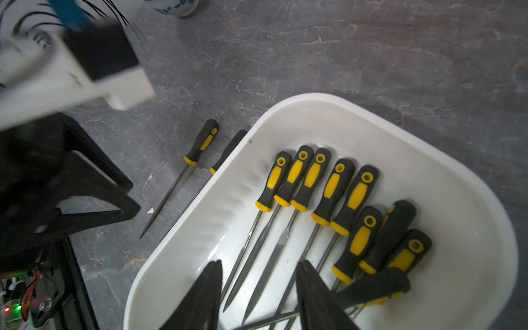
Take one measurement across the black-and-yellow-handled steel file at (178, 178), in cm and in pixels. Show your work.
Actual size: about 15.7 cm
Edges: (150, 225), (215, 120)
Size in the image = sqrt((215 - 150)^2 + (225 - 120)^2) = 123 px
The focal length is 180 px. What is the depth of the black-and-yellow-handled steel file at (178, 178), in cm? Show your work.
Depth = focal length * actual size / size in the image = 180 * 15.7 / 123 = 23.0 cm
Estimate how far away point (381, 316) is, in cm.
14.0
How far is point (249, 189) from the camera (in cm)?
19.6
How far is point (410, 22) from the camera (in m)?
0.199
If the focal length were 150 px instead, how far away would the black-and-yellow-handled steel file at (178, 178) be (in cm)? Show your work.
Depth = focal length * actual size / size in the image = 150 * 15.7 / 123 = 19.1 cm
